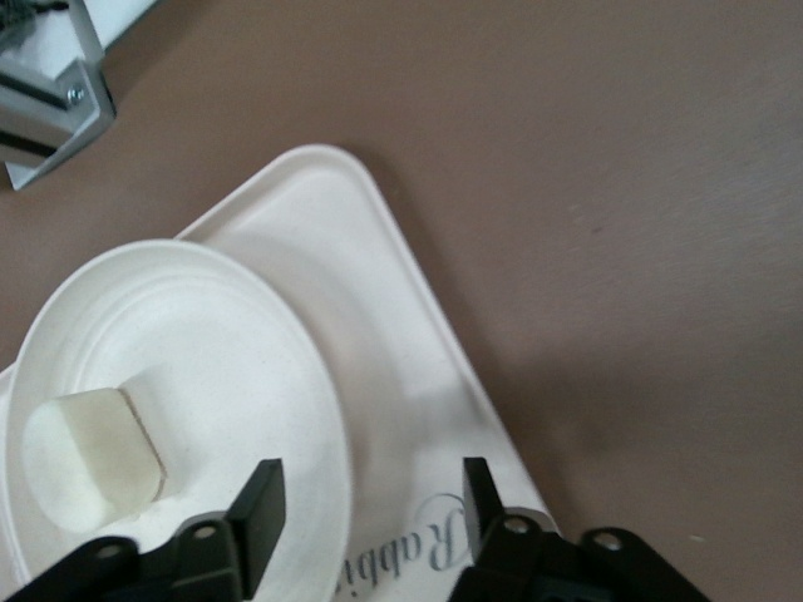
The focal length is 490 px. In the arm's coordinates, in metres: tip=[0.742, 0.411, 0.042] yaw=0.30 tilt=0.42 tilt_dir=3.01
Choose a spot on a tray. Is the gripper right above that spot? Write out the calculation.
Tray: at (310, 225)
Where the gripper would land: (413, 452)
Error right in the picture ≈ -0.051 m
Error up in the picture ≈ 0.099 m
Picture right, in the arm's axes = (cos(yaw), sin(yaw)) = (cos(0.30), sin(0.30)) = (0.955, 0.296)
Picture up, in the arm's axes = (-sin(yaw), cos(yaw)) = (-0.296, 0.955)
Move = error right · picture right + error up · picture up = -0.051 · (0.955, 0.296) + 0.099 · (-0.296, 0.955) = (-0.078, 0.079) m
New position = tip + move = (0.742, 0.411) + (-0.078, 0.079) = (0.664, 0.490) m
Distance to move = √((-0.078)² + 0.079²) = 0.111 m
Lined up (within 0.02 m)? 0.111 ≥ 0.02, so no
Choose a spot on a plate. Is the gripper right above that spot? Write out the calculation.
Plate: at (163, 320)
Where the gripper would land: (413, 452)
Error right in the picture ≈ -0.130 m
Error up in the picture ≈ 0.057 m
Picture right, in the arm's axes = (cos(yaw), sin(yaw)) = (cos(0.30), sin(0.30)) = (0.955, 0.296)
Picture up, in the arm's axes = (-sin(yaw), cos(yaw)) = (-0.296, 0.955)
Move = error right · picture right + error up · picture up = -0.130 · (0.955, 0.296) + 0.057 · (-0.296, 0.955) = (-0.141, 0.016) m
New position = tip + move = (0.742, 0.411) + (-0.141, 0.016) = (0.601, 0.427) m
Distance to move = √((-0.141)² + 0.016²) = 0.142 m
Lined up (within 0.02 m)? 0.142 ≥ 0.02, so no
